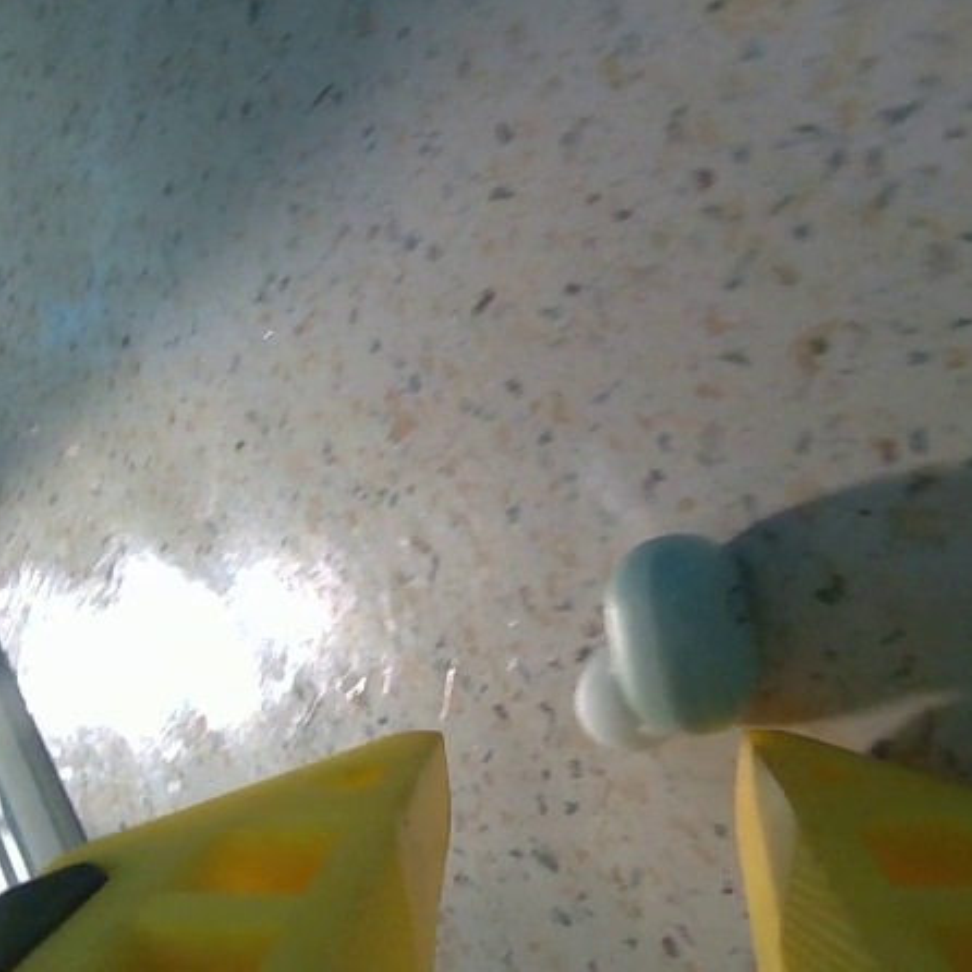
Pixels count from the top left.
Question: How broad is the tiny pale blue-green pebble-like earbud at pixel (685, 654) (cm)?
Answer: 1.5cm

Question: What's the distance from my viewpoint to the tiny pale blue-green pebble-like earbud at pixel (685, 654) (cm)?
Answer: 8.8cm

